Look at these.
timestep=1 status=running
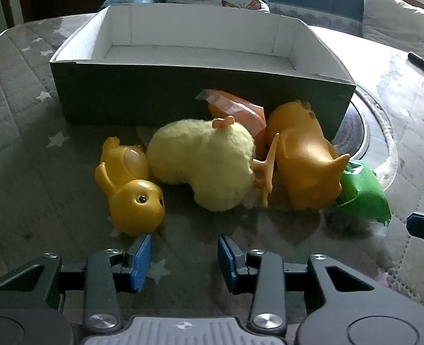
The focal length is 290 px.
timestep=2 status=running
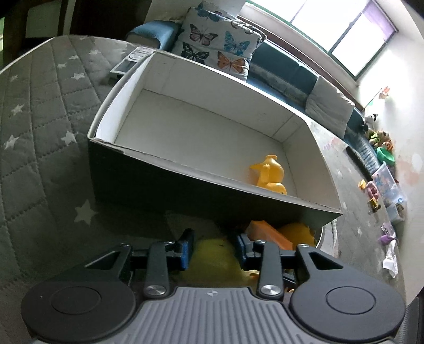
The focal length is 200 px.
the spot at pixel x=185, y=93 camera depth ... 0.272 m.
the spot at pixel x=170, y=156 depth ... 0.220 m.
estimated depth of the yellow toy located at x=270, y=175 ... 0.229 m.
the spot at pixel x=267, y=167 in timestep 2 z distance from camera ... 0.234 m.
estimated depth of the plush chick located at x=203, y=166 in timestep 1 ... 0.177 m.
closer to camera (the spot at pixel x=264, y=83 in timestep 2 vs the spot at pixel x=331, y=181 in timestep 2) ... The spot at pixel x=331, y=181 in timestep 2.
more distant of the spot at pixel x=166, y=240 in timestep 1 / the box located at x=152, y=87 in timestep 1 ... The box located at x=152, y=87 in timestep 1.
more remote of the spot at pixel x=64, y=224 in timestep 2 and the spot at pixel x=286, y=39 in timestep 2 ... The spot at pixel x=286, y=39 in timestep 2.
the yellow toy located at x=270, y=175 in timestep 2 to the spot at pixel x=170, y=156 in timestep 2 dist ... 0.120 m.
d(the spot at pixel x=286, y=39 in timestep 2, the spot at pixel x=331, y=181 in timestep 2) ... 2.431 m.
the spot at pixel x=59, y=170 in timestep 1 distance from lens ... 0.228 m.
